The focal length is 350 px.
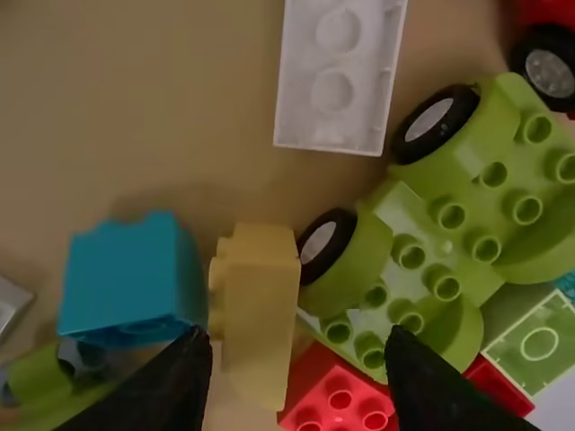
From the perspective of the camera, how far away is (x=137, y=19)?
0.333 ft

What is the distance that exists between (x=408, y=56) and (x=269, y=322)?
0.092 meters

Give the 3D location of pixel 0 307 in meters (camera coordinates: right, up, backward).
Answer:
(-0.098, -0.029, -0.115)

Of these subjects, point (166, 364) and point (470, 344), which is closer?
point (166, 364)

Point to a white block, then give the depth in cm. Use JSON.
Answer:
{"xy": [337, 81], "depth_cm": 10.1}

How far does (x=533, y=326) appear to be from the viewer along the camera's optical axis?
4.49 inches

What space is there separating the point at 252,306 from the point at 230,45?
0.077 meters

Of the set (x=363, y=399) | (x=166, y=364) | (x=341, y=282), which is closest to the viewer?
(x=166, y=364)

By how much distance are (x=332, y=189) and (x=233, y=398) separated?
3.73 inches

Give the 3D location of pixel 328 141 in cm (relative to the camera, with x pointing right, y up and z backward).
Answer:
(1.0, 2.3, -10.5)

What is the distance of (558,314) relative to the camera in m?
0.114

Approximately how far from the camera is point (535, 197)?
0.100 metres

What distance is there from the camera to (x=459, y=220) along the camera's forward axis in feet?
0.335

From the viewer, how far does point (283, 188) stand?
0.120 meters

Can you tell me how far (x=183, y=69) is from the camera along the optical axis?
0.106 meters

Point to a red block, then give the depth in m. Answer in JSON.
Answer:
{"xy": [337, 391], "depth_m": 0.120}

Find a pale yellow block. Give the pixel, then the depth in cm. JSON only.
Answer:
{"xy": [256, 310], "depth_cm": 9.4}

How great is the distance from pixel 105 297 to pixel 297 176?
0.068 metres

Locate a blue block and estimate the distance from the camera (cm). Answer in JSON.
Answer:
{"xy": [130, 279], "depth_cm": 9.5}

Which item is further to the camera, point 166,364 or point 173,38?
point 173,38

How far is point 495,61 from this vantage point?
0.113 metres
